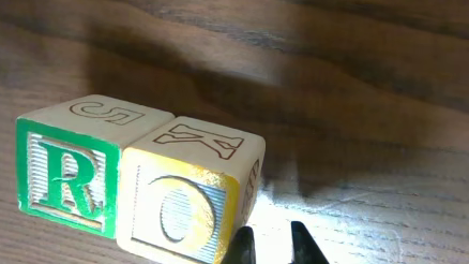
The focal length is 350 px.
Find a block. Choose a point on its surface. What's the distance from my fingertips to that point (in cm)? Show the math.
Where the fingertips would meet: pixel (261, 255), depth ≈ 9.5 cm
Block: pixel (74, 135), depth ≈ 8.4 cm
Forward = object depth − fingertip depth = 8.4 − 9.5 = -1.1 cm
Right of the fingertips ≈ -4.6 cm
Down from the fingertips ≈ -3.3 cm
Straight-line distance = √(forward² + right² + down²) = √((-1.1)² + (-4.6)² + (-3.3)²) = 5.8 cm
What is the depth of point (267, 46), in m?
0.10
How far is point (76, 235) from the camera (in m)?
0.13
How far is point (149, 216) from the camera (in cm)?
8.5
